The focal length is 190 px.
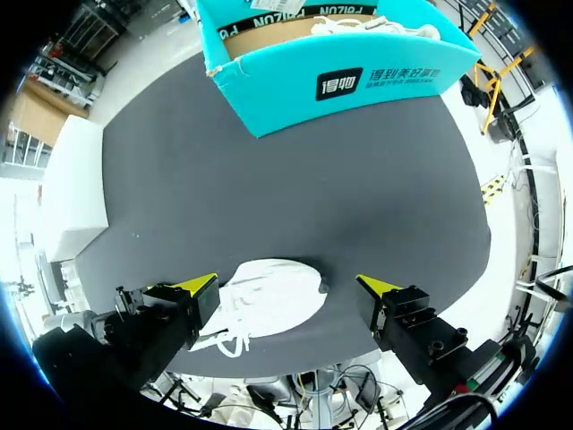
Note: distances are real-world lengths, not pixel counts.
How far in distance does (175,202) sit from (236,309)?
0.20 meters

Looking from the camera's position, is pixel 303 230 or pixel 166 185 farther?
pixel 166 185

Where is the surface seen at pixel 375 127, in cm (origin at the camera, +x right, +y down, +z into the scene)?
(13.6, -13.0, 25.2)

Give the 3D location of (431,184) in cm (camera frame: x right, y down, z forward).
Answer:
(23.4, -4.4, 24.2)

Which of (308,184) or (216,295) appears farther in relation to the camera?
(308,184)

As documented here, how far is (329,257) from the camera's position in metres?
0.26

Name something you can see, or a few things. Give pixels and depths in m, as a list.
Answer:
- teal shoebox (358, 73): 0.163 m

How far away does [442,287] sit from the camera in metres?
0.24

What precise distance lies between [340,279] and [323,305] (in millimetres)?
50

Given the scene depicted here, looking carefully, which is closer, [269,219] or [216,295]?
[216,295]

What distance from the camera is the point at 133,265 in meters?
0.29

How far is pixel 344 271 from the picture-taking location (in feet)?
0.83

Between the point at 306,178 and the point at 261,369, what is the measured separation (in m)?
0.35

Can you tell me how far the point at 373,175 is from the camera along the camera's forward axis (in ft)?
0.82

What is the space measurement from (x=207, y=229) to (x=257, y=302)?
14.1 centimetres

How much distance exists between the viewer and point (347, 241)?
25.4 centimetres

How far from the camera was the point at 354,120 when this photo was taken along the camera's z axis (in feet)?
0.84

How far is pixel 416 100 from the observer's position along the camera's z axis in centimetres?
24.4
